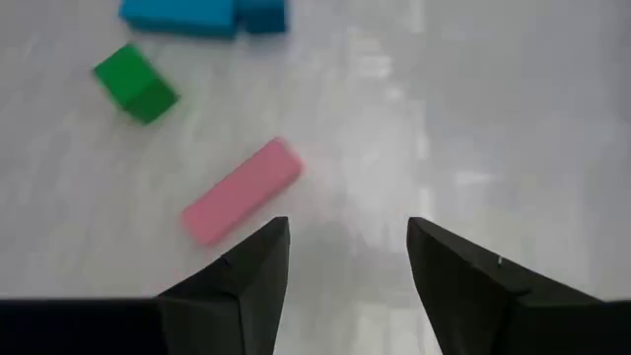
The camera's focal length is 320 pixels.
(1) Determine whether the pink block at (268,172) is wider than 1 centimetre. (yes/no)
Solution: yes
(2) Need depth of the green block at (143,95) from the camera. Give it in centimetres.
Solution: 18 centimetres, roughly.
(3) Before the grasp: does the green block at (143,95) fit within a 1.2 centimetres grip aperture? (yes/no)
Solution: no
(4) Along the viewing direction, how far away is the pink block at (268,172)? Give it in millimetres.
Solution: 188 millimetres from the camera.
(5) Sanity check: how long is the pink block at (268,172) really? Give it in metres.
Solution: Somewhere around 0.07 metres.
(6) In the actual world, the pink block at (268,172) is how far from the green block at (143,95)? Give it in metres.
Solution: The distance is about 0.08 metres.
